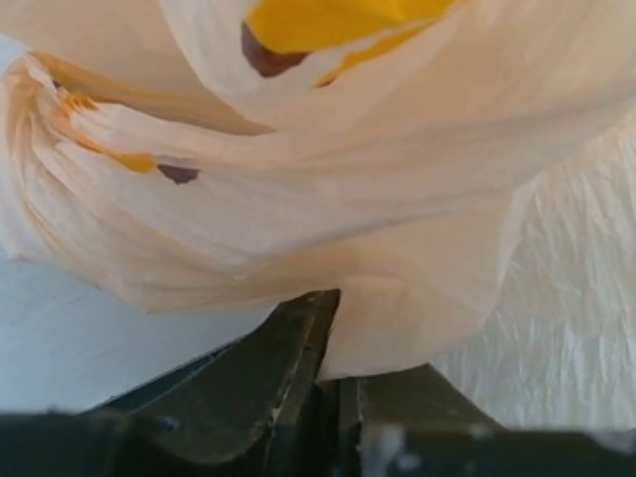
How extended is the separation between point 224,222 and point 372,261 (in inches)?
1.05

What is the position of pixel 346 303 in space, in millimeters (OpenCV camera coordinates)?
(5, 10, 122)

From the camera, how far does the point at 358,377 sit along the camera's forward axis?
92 millimetres

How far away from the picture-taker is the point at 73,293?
16.6 centimetres

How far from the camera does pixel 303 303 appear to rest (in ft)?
0.396

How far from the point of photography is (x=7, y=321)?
0.538 ft

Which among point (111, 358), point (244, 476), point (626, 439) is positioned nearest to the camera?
point (626, 439)

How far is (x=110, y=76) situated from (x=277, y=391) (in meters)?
0.076

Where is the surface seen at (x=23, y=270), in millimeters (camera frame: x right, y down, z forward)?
(-60, 6, 162)

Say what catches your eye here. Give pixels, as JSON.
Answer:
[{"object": "film", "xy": [473, 210]}]

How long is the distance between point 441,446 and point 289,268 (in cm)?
10.5

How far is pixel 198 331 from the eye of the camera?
0.585ft

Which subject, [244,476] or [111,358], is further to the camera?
[111,358]

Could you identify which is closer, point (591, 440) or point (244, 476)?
point (591, 440)

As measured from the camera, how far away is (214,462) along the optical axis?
45 millimetres

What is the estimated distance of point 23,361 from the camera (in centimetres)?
16.8

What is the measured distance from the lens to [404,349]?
0.336 feet
